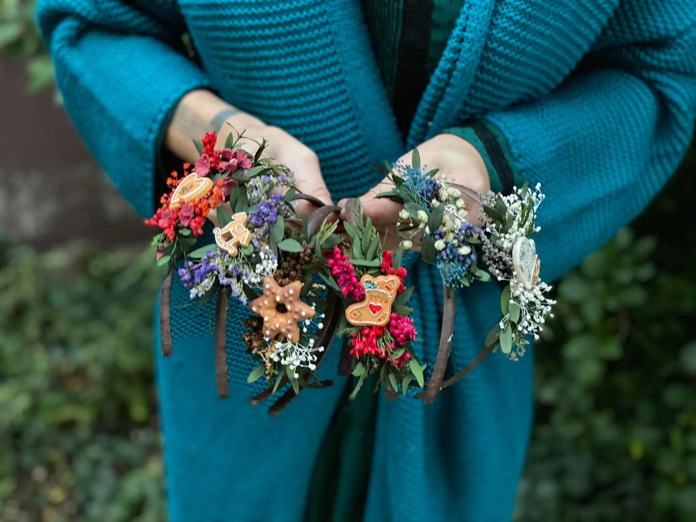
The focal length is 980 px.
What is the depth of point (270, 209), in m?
0.887
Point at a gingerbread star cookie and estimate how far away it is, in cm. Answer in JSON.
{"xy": [282, 309], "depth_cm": 87.9}
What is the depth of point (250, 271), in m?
0.883
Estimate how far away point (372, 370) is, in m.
0.927
